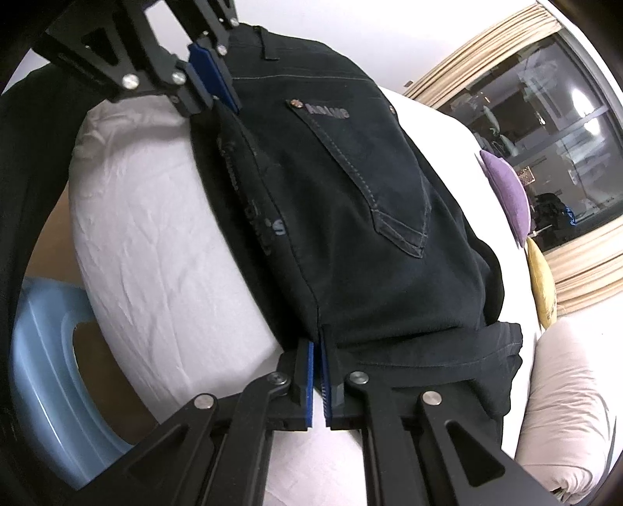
what is distance of the point at (180, 333) to the camera
Relative to the camera, the point at (180, 333) sits at a depth of 3.4 in.
How much is the distance from the point at (243, 315) to the point at (242, 352)?
The 3D distance between the point at (243, 315) and the point at (242, 352) comes to 0.7 in.
So how far away from us is the point at (246, 252) in this picture?
The camera is separated from the point at (246, 252) by 4.5 in.
Measure the point at (278, 257) to the point at (169, 282), straight line.
Between the point at (278, 257) and the point at (169, 282), the distance is 2.0 in.
